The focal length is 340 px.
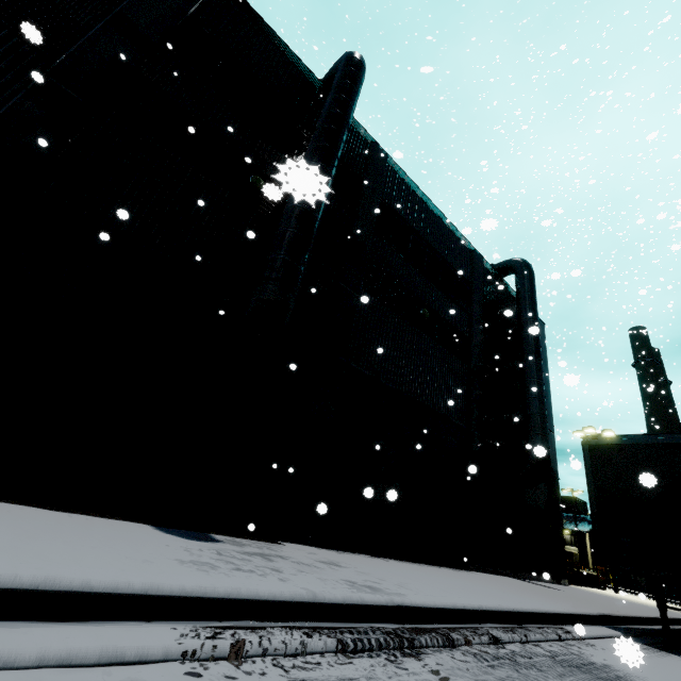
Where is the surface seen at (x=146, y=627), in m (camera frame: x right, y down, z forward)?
(-1.32, 1.95, 2.31)

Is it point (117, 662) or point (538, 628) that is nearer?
point (117, 662)

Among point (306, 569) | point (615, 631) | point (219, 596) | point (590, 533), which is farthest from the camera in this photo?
point (590, 533)

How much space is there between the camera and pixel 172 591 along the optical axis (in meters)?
2.50

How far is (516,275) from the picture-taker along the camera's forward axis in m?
19.2

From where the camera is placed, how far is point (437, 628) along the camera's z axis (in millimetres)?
4004

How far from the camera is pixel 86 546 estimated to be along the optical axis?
3.29m

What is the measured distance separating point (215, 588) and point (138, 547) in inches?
64.1

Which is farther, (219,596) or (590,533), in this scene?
(590,533)

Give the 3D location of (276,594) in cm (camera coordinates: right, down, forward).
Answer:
(-56, 223, 299)

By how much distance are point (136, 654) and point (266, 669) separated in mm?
838

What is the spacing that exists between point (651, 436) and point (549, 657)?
239 inches

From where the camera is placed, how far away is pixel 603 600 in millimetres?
11883

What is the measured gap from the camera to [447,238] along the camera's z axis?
17.2 metres

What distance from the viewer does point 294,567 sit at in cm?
467

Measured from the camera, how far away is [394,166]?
49.9 feet

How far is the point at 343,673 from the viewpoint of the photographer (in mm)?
2479

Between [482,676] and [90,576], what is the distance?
10.9 feet

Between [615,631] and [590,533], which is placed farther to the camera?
[590,533]

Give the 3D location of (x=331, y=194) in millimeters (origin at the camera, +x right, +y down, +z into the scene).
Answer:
(-321, -5193, 12086)

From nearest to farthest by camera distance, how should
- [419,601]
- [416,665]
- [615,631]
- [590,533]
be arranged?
[416,665]
[419,601]
[615,631]
[590,533]

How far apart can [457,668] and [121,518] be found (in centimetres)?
545

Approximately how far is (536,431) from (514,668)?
13.3 m
